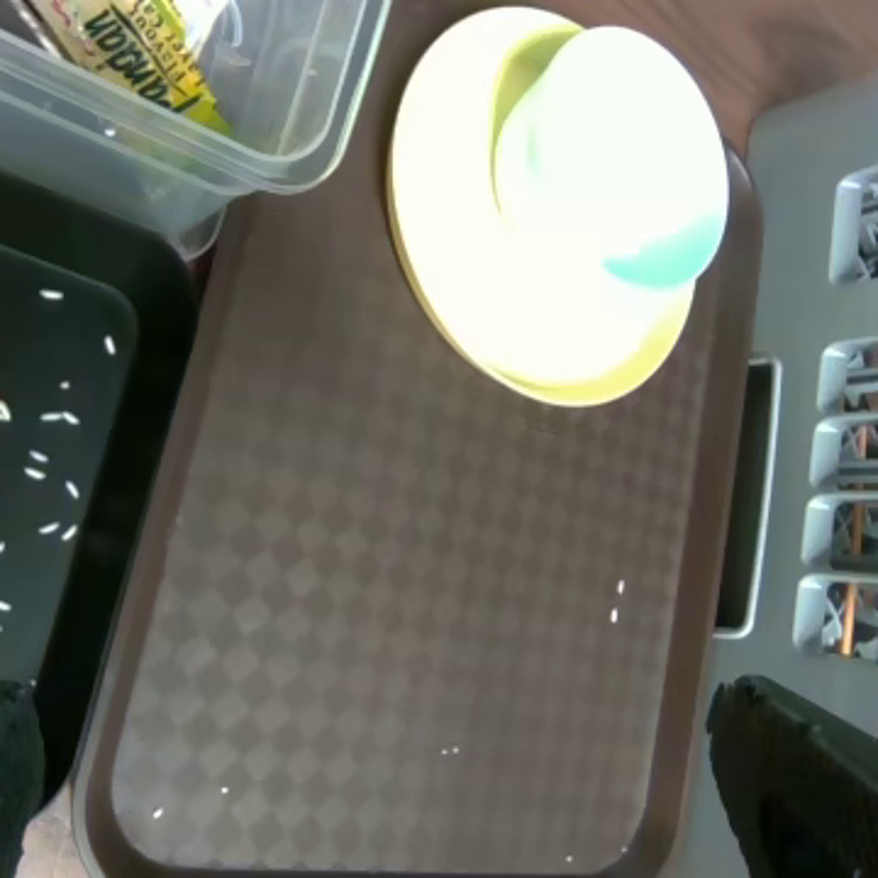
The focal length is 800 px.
The brown tray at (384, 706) — how far ahead of the fingertips along the approach axis? Tell me briefly. Approx. 6.9 inches.
What's the spacing between the jaw tips and the yellow plate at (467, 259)? Tell me briefly. approx 11.4 inches
lateral offset of the brown tray from the gripper fingers? Tell me briefly. 0.2 inches right or so.
